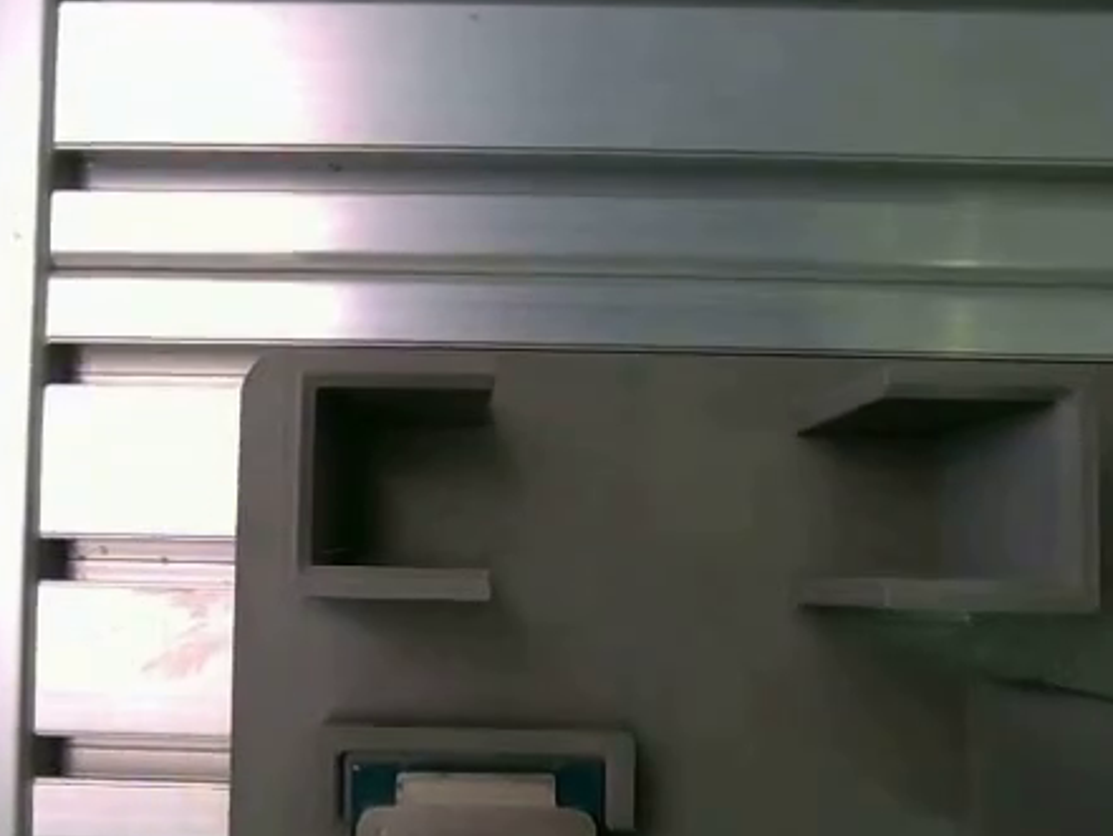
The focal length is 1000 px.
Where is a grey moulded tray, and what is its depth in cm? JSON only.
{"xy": [955, 476], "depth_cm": 18.2}
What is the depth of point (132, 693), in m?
0.202
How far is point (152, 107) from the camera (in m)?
0.205
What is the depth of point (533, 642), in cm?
19.4
